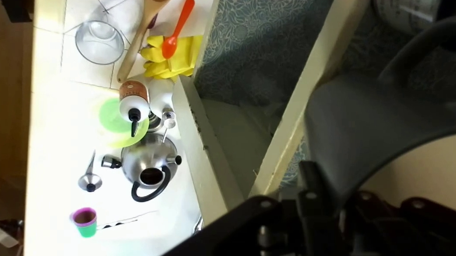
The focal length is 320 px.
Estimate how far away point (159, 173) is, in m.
1.07
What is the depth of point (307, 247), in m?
0.09
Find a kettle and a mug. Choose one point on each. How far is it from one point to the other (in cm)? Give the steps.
Kettle: at (151, 160), depth ≈ 106.0 cm
Mug: at (404, 147), depth ≈ 11.8 cm
Offset in the image plane ≈ 41.8 cm
Depth offset = 106.0 - 11.8 = 94.2 cm
Distance = √(offset in the image plane² + depth offset²) = √(41.8² + 94.2²) = 103.1 cm
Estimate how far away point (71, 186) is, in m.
1.09
